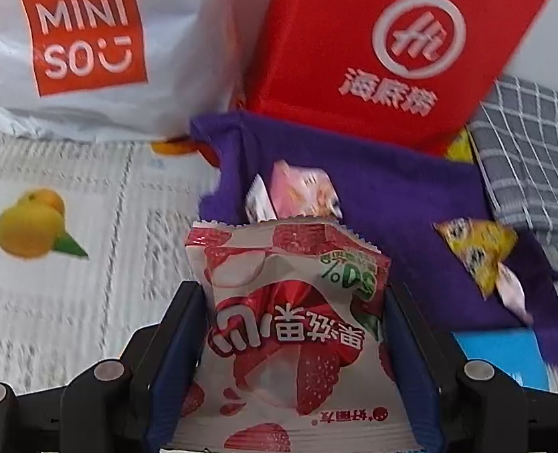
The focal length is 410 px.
[request] Quick one: the red-and-white strawberry snack packet near (292, 325) or the red paper bag near (399, 16), which is farther out from the camera? Tell me briefly.
[reply] The more distant is the red paper bag.
[request] From where the camera is, is the purple cloth near (366, 203) the more distant one compared to the fruit-print table near (45, 192)? Yes or no?
[reply] yes
[request] Is point (390, 254) nearer the camera than the pink packet near (301, 192), or is it the reverse? Tell me briefly.
[reply] That would be the pink packet near (301, 192).
[request] How far is point (417, 16) from where the picture was taken? Measure in meters. Tell me briefly.
[reply] I'd say 0.292 m.
[request] Compute the depth of the yellow wrapped snack near (479, 256) in camera coordinates. Measure in meters. Tell me briefly.
[reply] 0.357 m from the camera.
[request] What's the depth of point (8, 158) in this frame? Measure in meters. Tell me briefly.
[reply] It's about 0.294 m away.
[request] the depth at point (304, 83)? Measure in meters. Tell me briefly.
[reply] I'd say 0.349 m.
[request] how much further back is point (45, 359) compared to point (383, 296)
Measure in meters. Tell me briefly.
[reply] It's 0.115 m farther away.
